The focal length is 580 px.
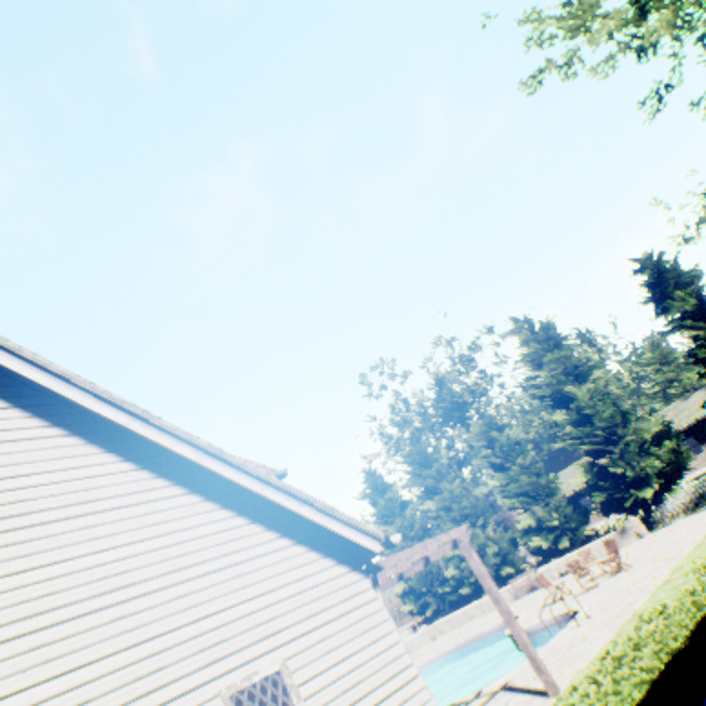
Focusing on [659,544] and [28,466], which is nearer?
[28,466]

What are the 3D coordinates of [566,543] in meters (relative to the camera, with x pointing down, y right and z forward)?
(10.71, 11.70, 33.25)

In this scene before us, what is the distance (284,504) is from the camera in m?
8.11

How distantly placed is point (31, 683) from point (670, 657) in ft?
28.2

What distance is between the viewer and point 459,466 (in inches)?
2156

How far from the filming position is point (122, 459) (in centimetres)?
734

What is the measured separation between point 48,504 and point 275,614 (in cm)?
317

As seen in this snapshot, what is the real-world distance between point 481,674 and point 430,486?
13.9 m

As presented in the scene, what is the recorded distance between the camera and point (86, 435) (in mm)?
7211

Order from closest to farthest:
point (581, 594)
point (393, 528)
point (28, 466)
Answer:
point (28, 466)
point (581, 594)
point (393, 528)

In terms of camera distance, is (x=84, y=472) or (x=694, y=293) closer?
(x=84, y=472)

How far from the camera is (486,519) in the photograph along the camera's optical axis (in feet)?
126

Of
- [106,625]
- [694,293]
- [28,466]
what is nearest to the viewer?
[106,625]

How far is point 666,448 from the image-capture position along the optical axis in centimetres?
3200

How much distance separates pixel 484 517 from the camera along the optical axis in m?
38.2

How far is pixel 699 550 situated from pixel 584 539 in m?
18.3

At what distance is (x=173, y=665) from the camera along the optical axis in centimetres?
606

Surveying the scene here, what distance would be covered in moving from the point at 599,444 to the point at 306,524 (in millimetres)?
29049

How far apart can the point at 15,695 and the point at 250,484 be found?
3.69 metres

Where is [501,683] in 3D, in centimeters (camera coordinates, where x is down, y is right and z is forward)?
(763, 335, 1336)

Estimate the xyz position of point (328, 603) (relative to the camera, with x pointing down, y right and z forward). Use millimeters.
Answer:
(3540, -373, 7997)

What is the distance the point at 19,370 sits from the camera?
6720 millimetres

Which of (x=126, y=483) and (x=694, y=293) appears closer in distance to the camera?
(x=126, y=483)
